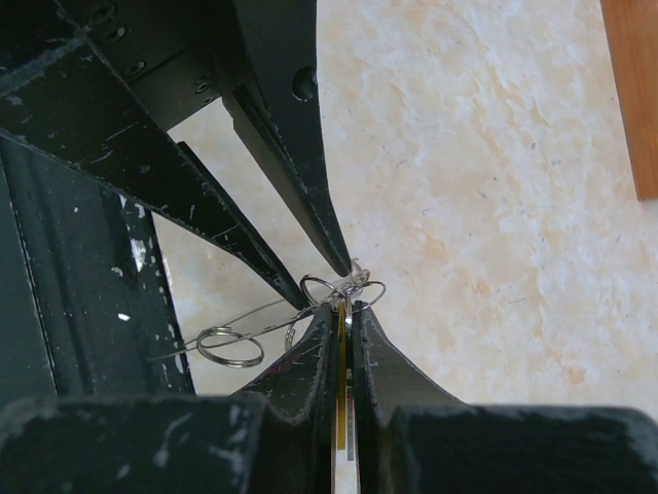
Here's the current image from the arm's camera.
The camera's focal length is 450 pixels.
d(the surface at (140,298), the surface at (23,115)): 0.199m
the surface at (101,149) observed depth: 0.091m
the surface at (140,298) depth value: 0.259m
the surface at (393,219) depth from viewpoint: 0.310m
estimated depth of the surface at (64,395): 0.241m
